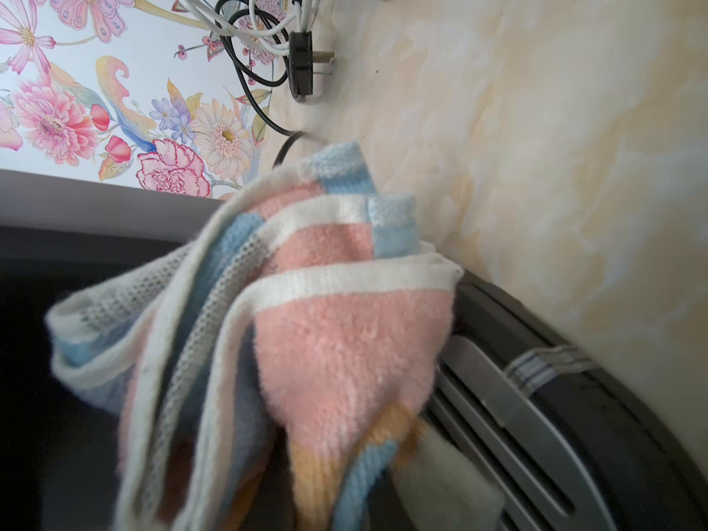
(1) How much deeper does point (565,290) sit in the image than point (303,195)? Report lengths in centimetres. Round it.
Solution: 3
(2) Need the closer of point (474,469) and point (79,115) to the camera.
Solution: point (474,469)
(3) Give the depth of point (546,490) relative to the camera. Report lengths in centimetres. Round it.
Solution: 7
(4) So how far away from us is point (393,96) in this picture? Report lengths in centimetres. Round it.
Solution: 18
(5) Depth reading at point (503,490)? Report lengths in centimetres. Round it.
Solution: 8
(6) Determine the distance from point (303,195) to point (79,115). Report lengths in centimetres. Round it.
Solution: 63
